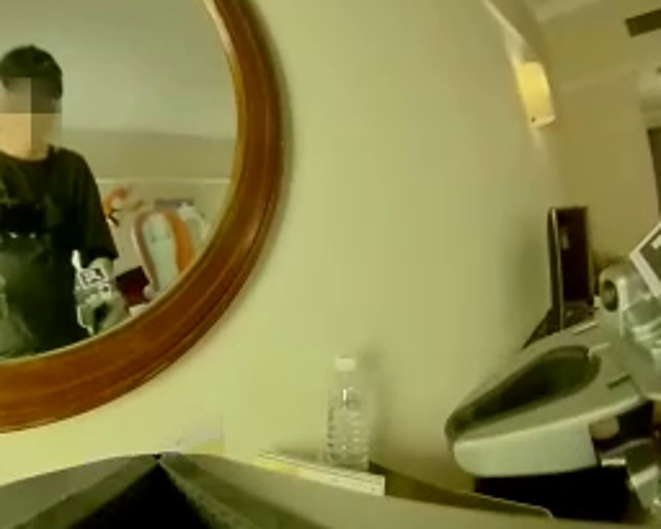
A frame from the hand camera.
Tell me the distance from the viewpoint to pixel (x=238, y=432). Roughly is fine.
51 cm

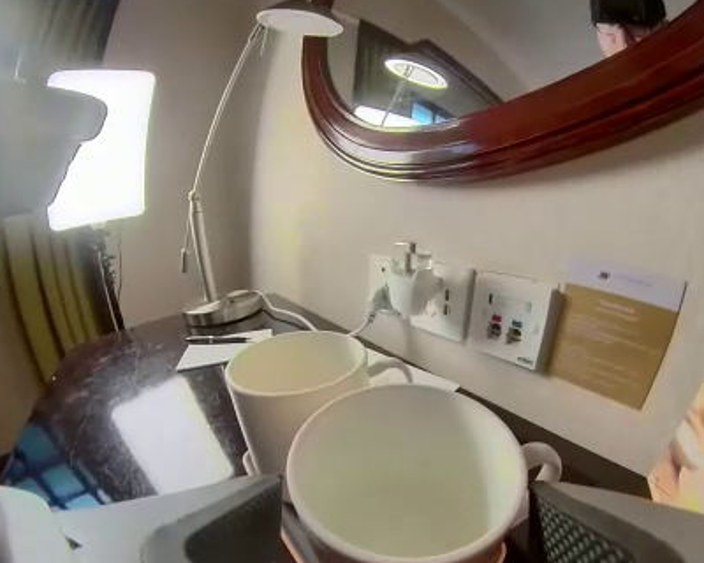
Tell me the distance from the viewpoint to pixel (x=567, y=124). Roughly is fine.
17 cm

